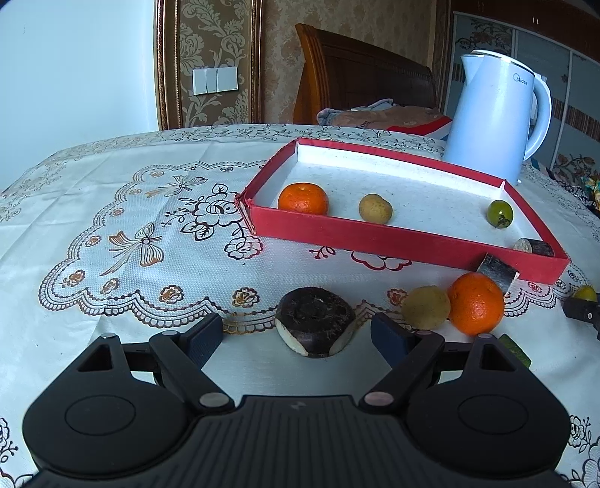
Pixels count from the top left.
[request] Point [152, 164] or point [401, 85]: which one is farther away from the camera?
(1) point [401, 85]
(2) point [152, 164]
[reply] 1
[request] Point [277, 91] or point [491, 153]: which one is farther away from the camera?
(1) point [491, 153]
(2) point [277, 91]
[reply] 2
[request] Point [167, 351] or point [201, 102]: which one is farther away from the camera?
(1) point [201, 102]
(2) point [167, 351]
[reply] 1
